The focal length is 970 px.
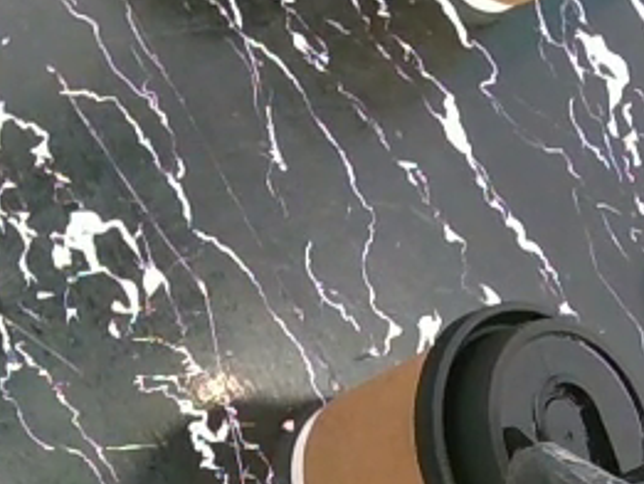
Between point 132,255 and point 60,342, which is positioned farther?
point 132,255

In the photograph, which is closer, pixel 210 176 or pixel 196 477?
pixel 196 477

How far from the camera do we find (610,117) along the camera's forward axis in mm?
519

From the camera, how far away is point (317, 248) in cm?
38.7

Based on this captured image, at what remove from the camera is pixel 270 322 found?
1.194ft

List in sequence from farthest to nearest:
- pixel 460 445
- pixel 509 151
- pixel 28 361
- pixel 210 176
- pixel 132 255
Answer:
pixel 509 151 > pixel 210 176 > pixel 132 255 > pixel 28 361 > pixel 460 445

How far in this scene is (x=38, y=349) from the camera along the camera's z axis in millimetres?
310

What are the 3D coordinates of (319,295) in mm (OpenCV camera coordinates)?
(-1, 21, 380)

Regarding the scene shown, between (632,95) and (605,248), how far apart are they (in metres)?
0.098

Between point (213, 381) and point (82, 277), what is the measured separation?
0.060m

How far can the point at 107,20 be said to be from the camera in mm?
365

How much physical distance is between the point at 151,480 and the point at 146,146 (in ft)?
0.402

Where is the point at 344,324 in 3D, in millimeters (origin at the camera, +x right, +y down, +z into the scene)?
(8, 33, 383)

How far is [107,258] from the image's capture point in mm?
335

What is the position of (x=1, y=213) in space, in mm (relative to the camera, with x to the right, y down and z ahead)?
(-108, -9, 318)

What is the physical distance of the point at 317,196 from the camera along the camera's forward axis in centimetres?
39.6

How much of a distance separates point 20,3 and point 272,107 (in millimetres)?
105

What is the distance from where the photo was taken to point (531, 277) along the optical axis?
1.478ft

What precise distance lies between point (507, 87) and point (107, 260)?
0.233 meters

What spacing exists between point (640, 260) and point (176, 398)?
27.1cm

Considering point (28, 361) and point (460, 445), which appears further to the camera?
point (28, 361)

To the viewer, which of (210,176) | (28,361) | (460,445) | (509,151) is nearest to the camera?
(460,445)

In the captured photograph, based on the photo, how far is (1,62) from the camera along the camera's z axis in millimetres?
335
